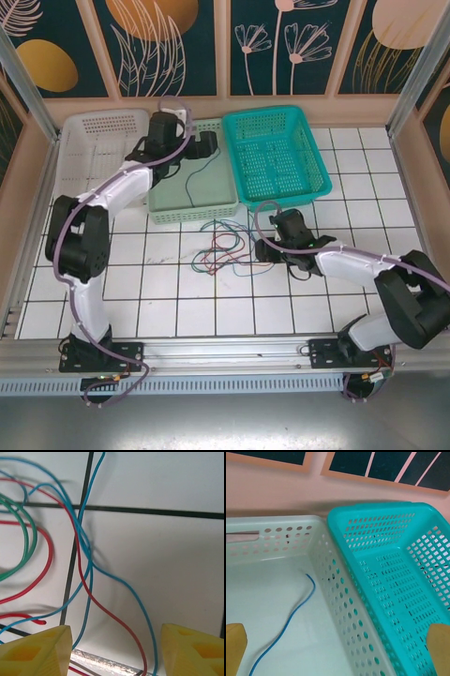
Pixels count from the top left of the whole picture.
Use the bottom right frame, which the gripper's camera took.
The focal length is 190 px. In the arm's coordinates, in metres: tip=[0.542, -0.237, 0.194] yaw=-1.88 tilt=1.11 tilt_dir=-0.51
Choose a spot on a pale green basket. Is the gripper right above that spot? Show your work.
Pale green basket: at (255, 541)
Going straight down, the gripper lands at: (282, 667)
Offset right in the image: about -0.067 m
Offset up in the image: about 0.144 m
Image right, in the arm's axes = (cos(yaw), sin(yaw)) = (cos(-1.88), sin(-1.88)) = (-0.304, -0.953)
Image up, in the arm's axes = (-sin(yaw), cos(yaw)) = (0.953, -0.304)
Move = offset right * image right + offset up * image up = -0.067 * (-0.304, -0.953) + 0.144 * (0.953, -0.304) = (0.158, 0.020) m
New position = tip + move = (0.542, -0.237) + (0.158, 0.020) = (0.700, -0.217) m
Length of the move = sqrt(0.158^2 + 0.020^2) = 0.159 m
Lined up (within 0.02 m)? 0.159 >= 0.02, so no
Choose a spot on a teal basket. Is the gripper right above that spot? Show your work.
Teal basket: at (428, 522)
Going straight down, the gripper lands at: (282, 667)
Offset right in the image: about 0.238 m
Offset up in the image: about 0.261 m
Image right, in the arm's axes = (cos(yaw), sin(yaw)) = (cos(-1.88), sin(-1.88)) = (-0.304, -0.953)
Image up, in the arm's axes = (-sin(yaw), cos(yaw)) = (0.953, -0.304)
Move = offset right * image right + offset up * image up = 0.238 * (-0.304, -0.953) + 0.261 * (0.953, -0.304) = (0.176, -0.306) m
New position = tip + move = (0.542, -0.237) + (0.176, -0.306) = (0.718, -0.543) m
Length of the move = sqrt(0.176^2 + (-0.306)^2) = 0.353 m
Lined up (within 0.02 m)? 0.353 >= 0.02, so no
